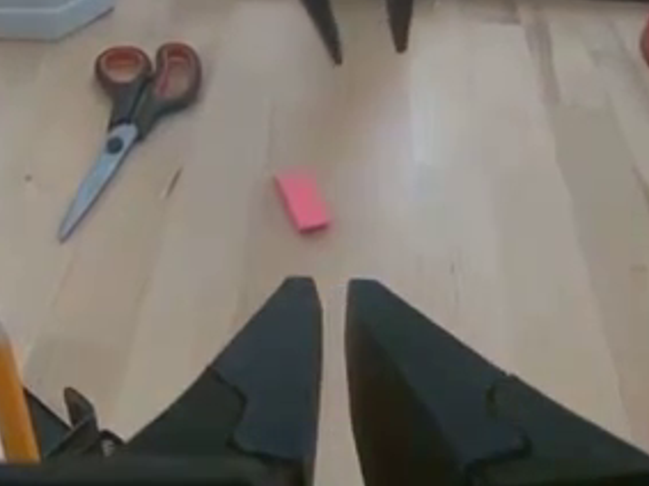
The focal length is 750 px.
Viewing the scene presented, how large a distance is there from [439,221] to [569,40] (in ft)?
0.826

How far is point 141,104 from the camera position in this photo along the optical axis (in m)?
0.483

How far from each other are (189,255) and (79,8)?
10.11 inches

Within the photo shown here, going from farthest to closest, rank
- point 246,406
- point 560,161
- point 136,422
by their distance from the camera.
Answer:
point 560,161 → point 136,422 → point 246,406

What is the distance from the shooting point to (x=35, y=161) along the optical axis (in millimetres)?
447

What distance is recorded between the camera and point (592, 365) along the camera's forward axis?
0.379 meters

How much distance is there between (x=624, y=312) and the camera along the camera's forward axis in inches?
15.96

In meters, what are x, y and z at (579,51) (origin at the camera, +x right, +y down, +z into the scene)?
(0.197, -0.149, 0.590)

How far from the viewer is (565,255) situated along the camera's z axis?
432mm

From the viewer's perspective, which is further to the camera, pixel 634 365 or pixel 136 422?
pixel 634 365

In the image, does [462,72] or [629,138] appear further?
[462,72]

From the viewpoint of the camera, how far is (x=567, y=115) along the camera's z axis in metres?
0.528

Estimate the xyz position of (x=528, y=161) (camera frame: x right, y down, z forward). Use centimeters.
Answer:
(12.9, -5.3, 48.7)

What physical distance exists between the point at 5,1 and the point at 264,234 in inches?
11.04

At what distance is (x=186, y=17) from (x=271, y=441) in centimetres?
56.8

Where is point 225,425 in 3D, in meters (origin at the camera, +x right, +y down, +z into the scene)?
(-0.009, 0.016, 0.065)

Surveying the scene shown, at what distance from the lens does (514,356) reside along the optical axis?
37.8 centimetres

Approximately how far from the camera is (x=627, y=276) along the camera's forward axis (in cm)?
42.4

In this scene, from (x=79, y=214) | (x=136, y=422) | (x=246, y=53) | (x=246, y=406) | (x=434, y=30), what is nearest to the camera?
(x=246, y=406)

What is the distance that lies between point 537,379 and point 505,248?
0.086m

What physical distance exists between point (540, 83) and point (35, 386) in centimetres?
40.6

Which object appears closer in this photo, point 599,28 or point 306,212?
point 306,212

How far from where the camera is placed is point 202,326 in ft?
1.224
